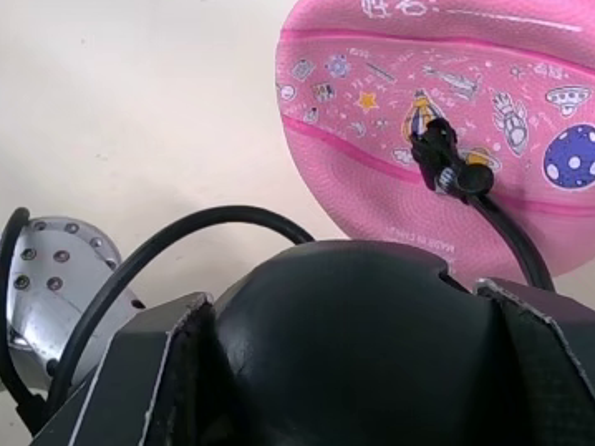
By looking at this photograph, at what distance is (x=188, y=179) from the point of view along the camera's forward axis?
0.395 m

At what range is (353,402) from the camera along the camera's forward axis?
7.5 centimetres

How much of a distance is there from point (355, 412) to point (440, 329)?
0.016 m

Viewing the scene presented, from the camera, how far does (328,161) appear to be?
0.284 metres

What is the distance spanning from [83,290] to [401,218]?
5.06 inches

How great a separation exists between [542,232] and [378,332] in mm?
180

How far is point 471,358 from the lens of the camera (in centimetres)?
7.9

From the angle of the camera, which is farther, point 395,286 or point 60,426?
point 395,286

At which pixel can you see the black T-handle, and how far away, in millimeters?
(355, 390), 76 millimeters

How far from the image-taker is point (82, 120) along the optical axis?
0.452 metres

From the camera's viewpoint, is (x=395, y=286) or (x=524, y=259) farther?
(x=524, y=259)

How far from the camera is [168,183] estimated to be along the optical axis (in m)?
0.397

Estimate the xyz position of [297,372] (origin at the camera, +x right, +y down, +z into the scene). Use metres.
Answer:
(0.000, 0.018, 0.077)

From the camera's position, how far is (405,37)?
265 millimetres

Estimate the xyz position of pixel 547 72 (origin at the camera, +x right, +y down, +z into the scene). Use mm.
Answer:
(92, -55, 241)

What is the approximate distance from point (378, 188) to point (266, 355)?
0.202 meters

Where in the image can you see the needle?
(426, 143)

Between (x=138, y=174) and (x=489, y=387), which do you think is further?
(x=138, y=174)

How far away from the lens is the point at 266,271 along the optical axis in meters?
0.089
